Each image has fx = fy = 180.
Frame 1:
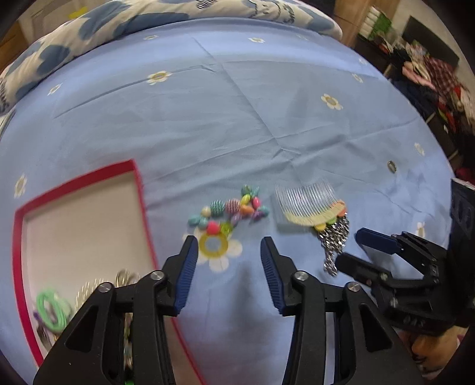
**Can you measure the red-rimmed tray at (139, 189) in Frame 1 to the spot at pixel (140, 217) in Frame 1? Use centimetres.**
2.9 centimeters

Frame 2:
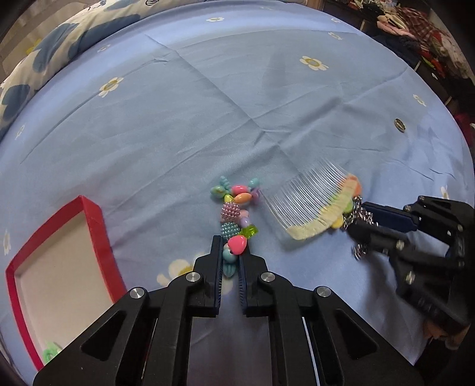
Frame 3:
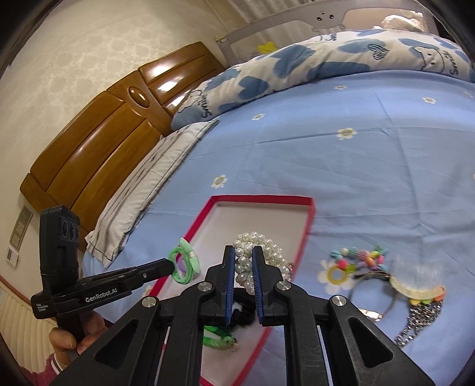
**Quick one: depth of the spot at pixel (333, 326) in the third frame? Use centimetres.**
5.2 centimeters

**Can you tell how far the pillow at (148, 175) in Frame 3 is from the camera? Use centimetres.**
61.3 centimeters

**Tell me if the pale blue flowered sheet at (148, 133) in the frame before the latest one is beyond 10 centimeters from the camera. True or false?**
true

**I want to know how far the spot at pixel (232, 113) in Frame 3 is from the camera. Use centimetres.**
76.6 centimeters

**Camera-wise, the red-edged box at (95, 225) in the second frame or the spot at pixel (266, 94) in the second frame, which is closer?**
the red-edged box at (95, 225) in the second frame

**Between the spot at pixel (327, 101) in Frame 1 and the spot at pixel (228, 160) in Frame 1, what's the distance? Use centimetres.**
25.6 centimeters

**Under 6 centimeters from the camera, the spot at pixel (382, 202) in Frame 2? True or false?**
false

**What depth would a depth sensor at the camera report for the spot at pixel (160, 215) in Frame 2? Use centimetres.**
13.3 centimeters

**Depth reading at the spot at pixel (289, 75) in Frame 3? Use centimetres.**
61.2 centimeters

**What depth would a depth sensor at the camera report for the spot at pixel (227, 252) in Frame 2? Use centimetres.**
10.7 centimeters

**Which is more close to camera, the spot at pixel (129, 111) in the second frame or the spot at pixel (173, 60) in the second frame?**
the spot at pixel (129, 111) in the second frame

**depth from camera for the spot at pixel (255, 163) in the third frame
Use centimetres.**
42.0 centimeters

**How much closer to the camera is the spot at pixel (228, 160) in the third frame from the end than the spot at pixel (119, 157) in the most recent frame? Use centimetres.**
61.5 centimeters

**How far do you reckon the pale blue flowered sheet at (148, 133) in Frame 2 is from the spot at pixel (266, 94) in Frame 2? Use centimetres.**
13.3 centimeters

